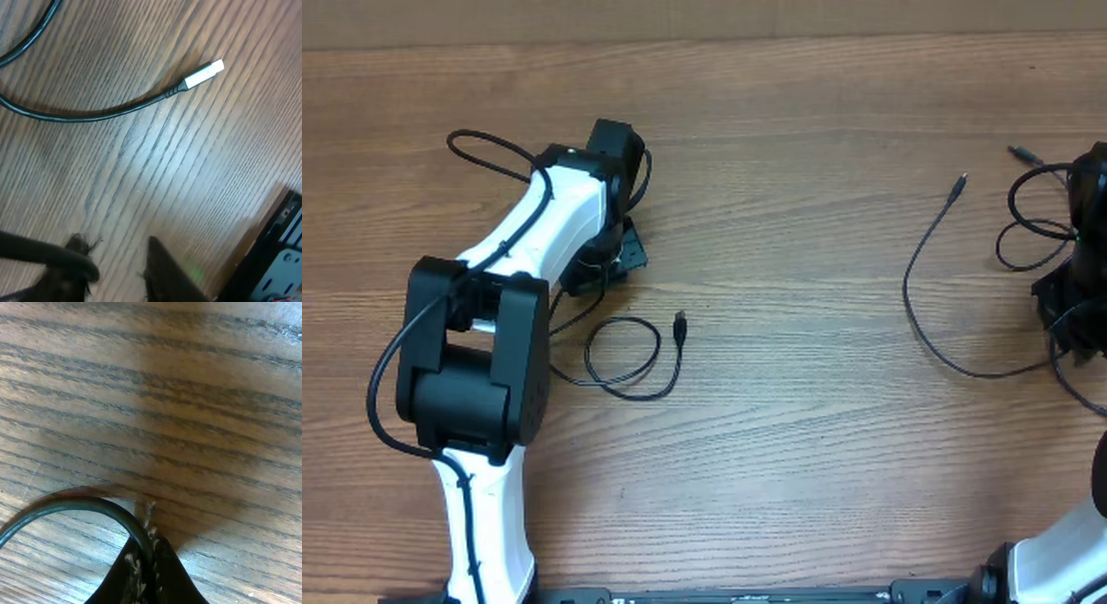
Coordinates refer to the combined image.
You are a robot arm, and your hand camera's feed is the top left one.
* **vertical gripper jog to the silver plug at <215, 69> in wrist frame:** up 0.044 m
* **TCP to the silver plug at <215, 69> along tool axis:** 0.121 m
* **the silver plug at <215, 69> lateral position vs fingertips:** right 0.064 m
